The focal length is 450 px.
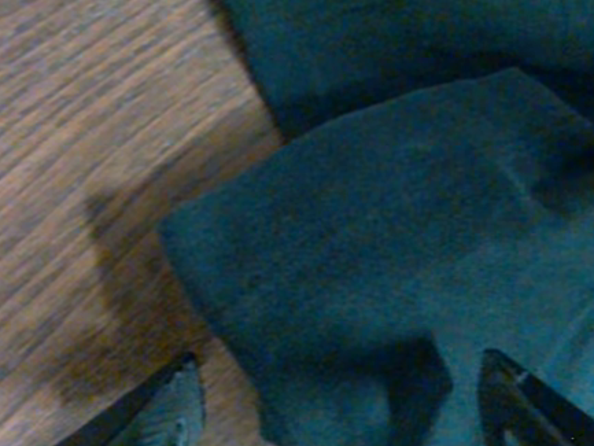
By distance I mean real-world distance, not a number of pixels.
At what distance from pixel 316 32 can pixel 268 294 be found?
0.070 metres

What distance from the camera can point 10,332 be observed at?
98mm

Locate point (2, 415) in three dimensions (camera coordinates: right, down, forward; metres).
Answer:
(-0.060, 0.039, 0.097)

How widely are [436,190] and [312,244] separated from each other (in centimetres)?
3.2

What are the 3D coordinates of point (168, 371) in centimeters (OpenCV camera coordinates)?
(-2.4, 2.7, 8.6)

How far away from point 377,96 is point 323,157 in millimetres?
34

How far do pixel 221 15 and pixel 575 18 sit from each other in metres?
0.115

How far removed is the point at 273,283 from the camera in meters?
0.090

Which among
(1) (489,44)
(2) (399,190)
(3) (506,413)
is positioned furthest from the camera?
(1) (489,44)

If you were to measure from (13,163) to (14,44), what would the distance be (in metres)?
0.025

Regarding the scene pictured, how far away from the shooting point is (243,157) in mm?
113

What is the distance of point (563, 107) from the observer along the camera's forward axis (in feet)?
0.402

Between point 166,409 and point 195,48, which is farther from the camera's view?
point 195,48

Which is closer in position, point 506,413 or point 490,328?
point 506,413

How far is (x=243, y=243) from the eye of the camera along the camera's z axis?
0.301 ft

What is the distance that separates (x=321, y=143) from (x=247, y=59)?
3.2 centimetres

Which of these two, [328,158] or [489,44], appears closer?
[328,158]

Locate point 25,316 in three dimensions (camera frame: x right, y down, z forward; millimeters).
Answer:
(-56, 19, 99)

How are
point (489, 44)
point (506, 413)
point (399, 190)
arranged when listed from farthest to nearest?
point (489, 44), point (399, 190), point (506, 413)

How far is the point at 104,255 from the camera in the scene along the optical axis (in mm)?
103

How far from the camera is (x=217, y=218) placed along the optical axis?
0.303 feet

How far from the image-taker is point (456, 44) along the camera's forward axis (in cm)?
12.6

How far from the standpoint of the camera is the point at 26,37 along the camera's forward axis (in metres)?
0.099
